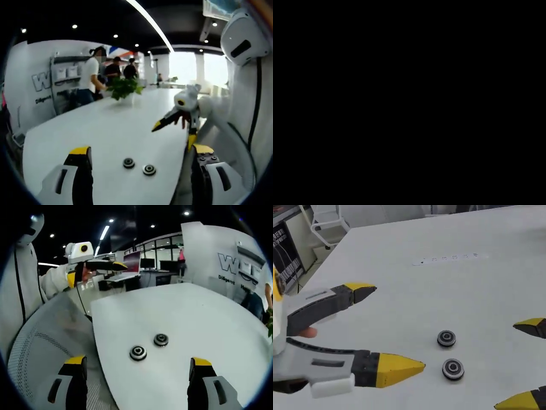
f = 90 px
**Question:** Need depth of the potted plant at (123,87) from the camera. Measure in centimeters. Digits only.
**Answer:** 84.5

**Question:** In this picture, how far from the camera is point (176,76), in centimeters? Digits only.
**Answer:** 378.2

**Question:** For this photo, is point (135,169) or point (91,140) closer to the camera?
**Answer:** point (135,169)

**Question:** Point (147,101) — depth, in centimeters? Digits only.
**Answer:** 106.5

